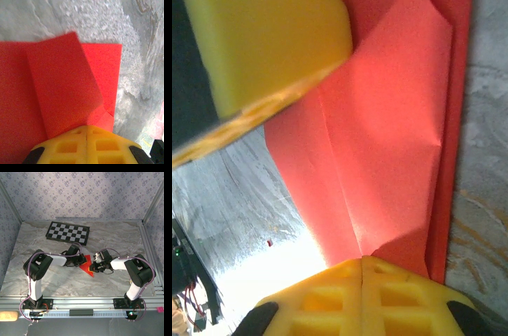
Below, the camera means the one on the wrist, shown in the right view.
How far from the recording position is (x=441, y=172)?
62 millimetres

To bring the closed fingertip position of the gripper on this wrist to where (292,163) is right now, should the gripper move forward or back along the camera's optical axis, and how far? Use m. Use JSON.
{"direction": "forward", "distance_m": 0.025}

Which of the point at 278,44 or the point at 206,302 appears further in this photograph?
the point at 206,302

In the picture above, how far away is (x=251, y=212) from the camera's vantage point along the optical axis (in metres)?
0.18

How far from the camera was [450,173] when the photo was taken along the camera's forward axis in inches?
2.41

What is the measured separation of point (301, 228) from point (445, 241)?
0.252 feet

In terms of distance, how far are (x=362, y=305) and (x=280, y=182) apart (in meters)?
0.08

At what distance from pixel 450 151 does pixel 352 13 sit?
0.04 m

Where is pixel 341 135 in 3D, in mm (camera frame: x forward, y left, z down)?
(86, -1, -10)

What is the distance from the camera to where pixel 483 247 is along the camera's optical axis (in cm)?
6.0

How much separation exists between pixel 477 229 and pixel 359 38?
5.5 cm

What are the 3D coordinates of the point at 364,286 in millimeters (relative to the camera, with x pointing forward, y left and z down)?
(70, -6, 31)

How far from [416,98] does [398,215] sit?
32 millimetres

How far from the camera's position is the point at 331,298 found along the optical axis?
7.2cm

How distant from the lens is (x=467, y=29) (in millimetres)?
52

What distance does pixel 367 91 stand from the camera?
0.07 m

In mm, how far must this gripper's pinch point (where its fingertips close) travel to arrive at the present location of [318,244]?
30

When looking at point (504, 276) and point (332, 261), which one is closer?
point (504, 276)

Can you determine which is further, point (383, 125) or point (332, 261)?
point (332, 261)

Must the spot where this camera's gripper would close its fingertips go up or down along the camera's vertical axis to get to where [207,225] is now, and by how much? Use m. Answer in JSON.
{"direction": "down", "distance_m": 0.024}

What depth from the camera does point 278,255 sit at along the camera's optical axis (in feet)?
0.52

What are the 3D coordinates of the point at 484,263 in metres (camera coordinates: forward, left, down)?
(0.061, -0.033, 0.022)

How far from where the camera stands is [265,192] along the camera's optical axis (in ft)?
0.50

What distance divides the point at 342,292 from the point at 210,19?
0.07m

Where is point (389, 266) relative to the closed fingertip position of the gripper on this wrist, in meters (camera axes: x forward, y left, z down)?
(-0.012, -0.007, -0.006)

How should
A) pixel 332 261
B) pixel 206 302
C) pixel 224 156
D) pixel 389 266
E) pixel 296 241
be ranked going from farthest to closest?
pixel 206 302
pixel 224 156
pixel 296 241
pixel 332 261
pixel 389 266

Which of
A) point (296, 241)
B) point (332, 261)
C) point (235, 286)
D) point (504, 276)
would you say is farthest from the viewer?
point (235, 286)
